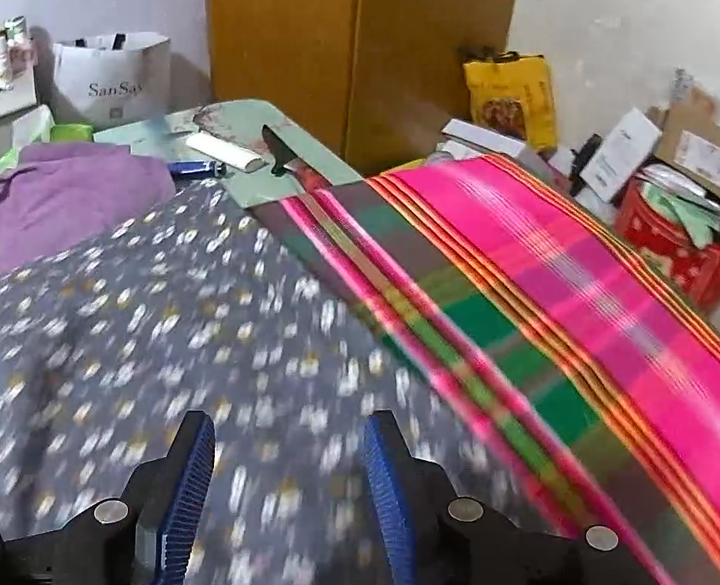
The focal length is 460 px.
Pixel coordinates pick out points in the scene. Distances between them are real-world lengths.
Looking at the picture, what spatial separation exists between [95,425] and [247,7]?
117.0 centimetres

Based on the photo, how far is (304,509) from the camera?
7.07 inches

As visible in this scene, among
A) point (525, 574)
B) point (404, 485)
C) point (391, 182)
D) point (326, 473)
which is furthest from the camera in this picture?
point (391, 182)

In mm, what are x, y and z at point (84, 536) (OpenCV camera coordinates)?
(-45, 42, 60)

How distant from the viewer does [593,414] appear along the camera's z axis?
0.785 feet

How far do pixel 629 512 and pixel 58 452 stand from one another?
29.3cm

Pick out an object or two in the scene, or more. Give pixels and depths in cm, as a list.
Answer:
- pink plaid cloth (579, 313): 29.8 cm

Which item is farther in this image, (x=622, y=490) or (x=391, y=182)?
(x=391, y=182)

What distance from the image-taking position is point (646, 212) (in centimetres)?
78.9

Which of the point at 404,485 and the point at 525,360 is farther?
the point at 525,360

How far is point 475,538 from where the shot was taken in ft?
0.228

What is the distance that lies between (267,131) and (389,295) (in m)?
0.508

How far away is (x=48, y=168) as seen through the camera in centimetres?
45.5

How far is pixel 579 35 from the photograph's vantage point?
975mm

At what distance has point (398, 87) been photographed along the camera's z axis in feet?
3.418

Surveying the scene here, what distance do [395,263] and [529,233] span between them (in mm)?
127

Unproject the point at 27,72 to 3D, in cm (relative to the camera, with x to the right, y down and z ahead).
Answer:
(-87.1, -61.2, 90.3)

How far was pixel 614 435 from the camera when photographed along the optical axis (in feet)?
0.756
